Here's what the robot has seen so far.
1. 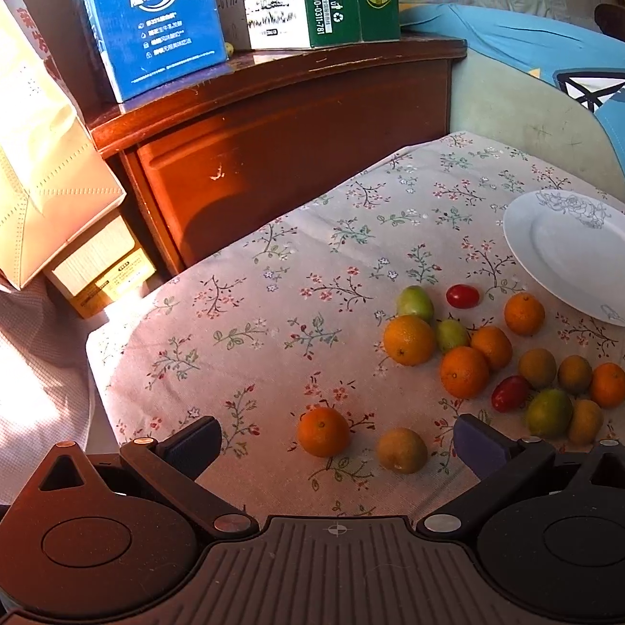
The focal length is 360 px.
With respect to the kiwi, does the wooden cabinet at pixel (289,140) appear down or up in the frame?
Up.
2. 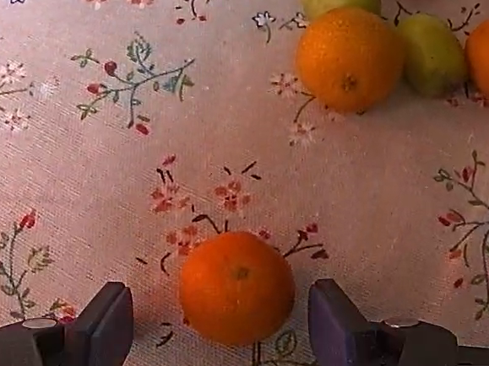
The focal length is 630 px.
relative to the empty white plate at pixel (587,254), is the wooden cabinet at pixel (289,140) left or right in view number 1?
Left.
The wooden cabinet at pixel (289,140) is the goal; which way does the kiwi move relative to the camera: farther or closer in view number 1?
Farther.
